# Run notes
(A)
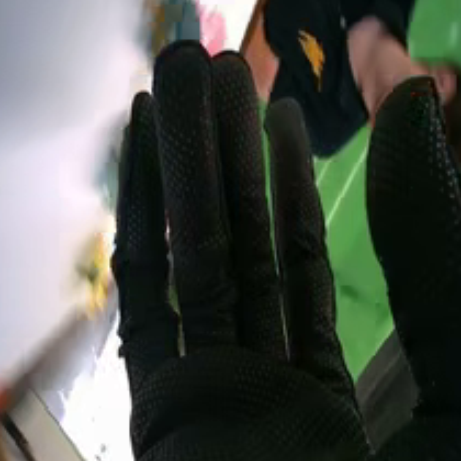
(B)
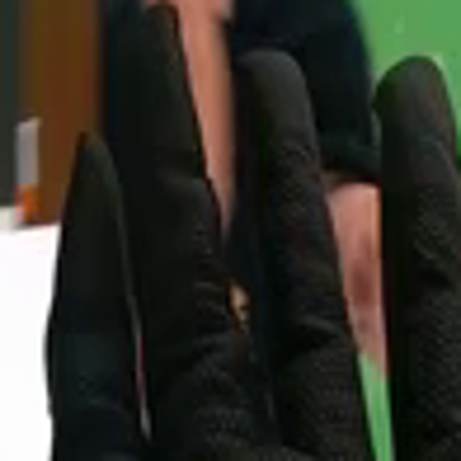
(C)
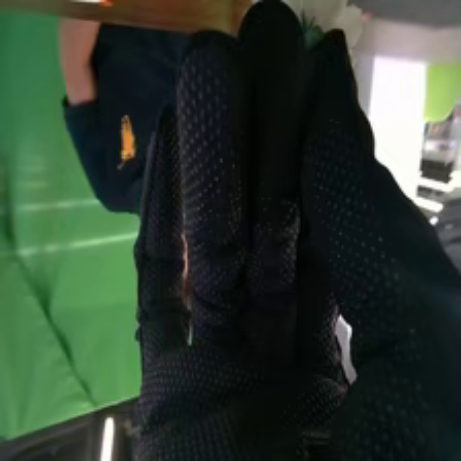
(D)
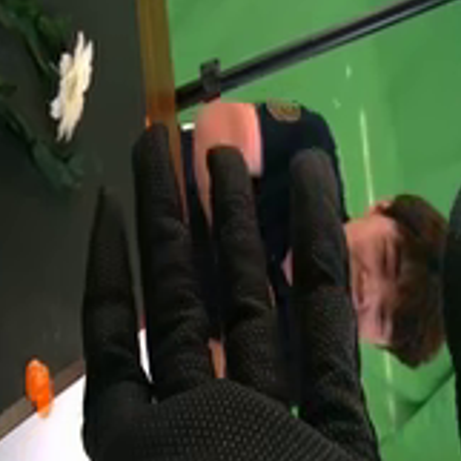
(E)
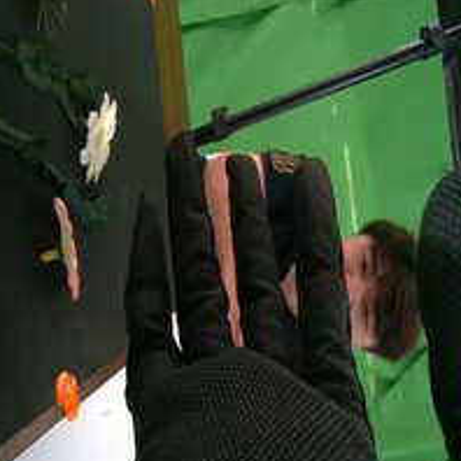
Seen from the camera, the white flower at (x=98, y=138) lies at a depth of 214mm.
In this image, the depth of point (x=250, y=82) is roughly 1424mm.
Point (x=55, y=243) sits 182mm from the camera.
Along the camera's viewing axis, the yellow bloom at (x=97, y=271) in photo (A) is 235mm out.
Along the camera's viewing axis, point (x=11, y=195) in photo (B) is 338mm out.
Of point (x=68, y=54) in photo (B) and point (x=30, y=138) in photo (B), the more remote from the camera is point (x=68, y=54) in photo (B).
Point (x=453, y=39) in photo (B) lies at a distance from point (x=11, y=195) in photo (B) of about 1321mm.
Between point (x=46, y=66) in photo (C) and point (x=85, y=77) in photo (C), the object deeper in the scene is point (x=46, y=66) in photo (C).
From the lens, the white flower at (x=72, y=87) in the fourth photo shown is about 214mm away.
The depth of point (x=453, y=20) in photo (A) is 1098mm.
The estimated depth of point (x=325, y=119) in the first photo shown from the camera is 770mm.
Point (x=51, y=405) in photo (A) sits 2115mm from the camera.
